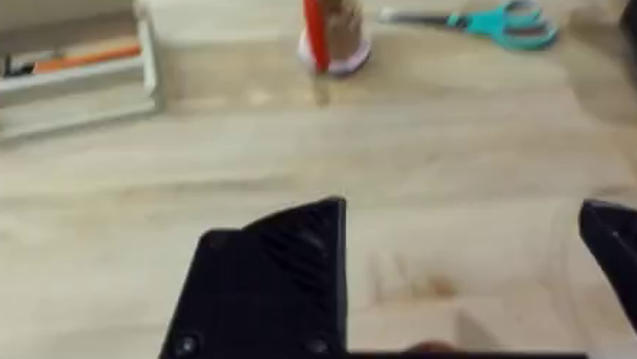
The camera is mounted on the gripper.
Question: Find the distance between pixel (110, 78) and the camera. In millimeters, please.
Answer: 557 mm.

Question: what depth is the beige organiser at (41, 23) at
In millimeters, please.
Answer: 568 mm.

Question: What is the depth value of pixel (136, 200)? In millimeters, please.
Answer: 524 mm.

Question: How far is pixel (598, 86) from where the picture was taken? In millimeters, please.
Answer: 572 mm.

Question: How much more distant from the viewpoint is pixel (581, 75) than pixel (81, 258)? In millimeters, please.
Answer: 81 mm.

Question: How far would I have to move to get from pixel (136, 200) to the beige organiser at (41, 23) in a straight line? In millimeters, please.
Answer: 222 mm.

Question: Distance of pixel (81, 258) relative to pixel (20, 226)? In millimeters, please.
Answer: 71 mm.

Question: What's the distance to pixel (380, 322) from the camera position? In millimeters, please.
Answer: 465 mm.

